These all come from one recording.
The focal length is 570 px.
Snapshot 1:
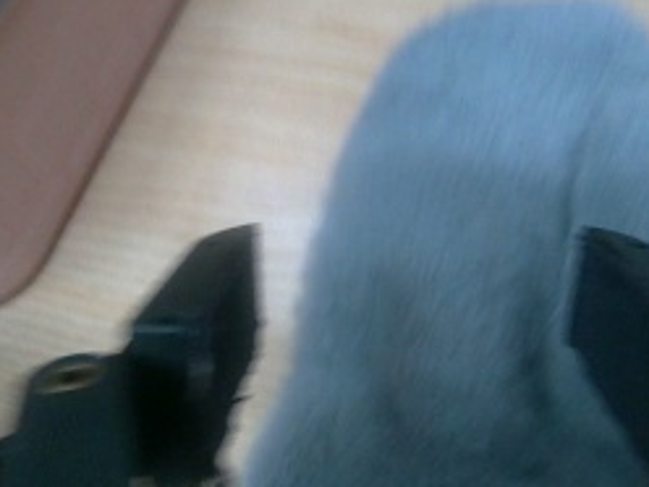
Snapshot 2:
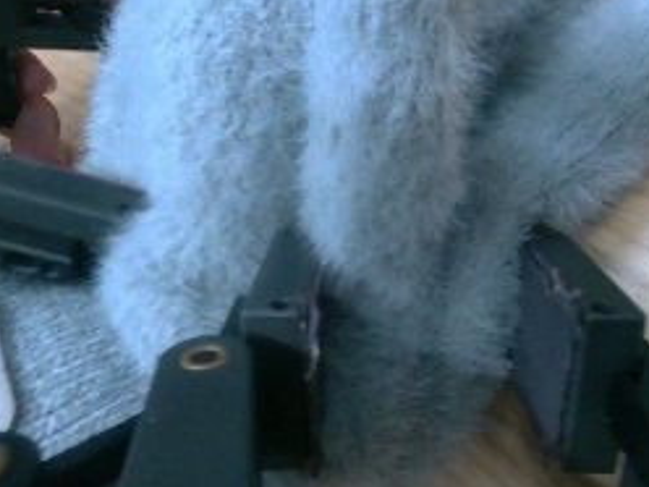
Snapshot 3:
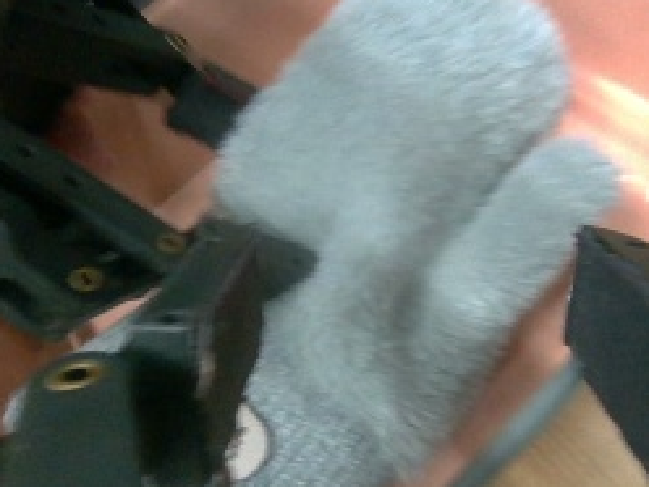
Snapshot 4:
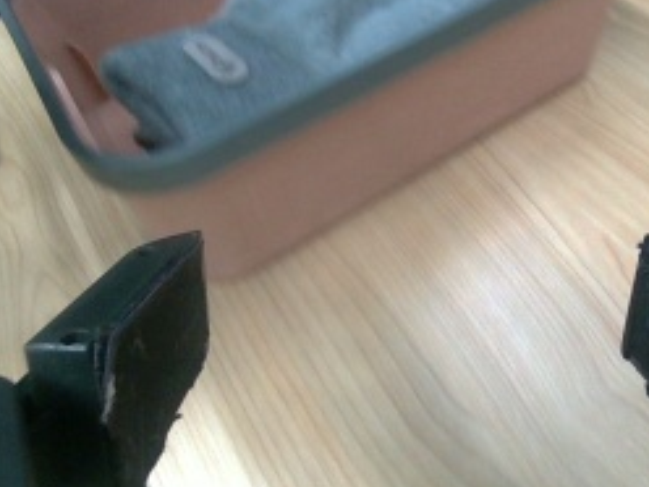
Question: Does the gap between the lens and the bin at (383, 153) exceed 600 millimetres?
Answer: no

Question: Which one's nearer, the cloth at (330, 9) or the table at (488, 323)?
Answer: the table

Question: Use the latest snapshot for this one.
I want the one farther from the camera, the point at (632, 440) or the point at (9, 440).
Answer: the point at (632, 440)

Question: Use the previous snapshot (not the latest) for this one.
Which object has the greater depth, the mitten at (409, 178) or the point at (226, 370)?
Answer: the mitten at (409, 178)

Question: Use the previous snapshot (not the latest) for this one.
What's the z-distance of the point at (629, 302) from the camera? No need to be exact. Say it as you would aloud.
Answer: seventy-nine millimetres

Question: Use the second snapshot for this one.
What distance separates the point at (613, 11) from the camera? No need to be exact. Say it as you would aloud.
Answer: eighty-four millimetres

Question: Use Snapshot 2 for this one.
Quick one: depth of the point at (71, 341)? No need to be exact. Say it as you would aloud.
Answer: one hundred nineteen millimetres

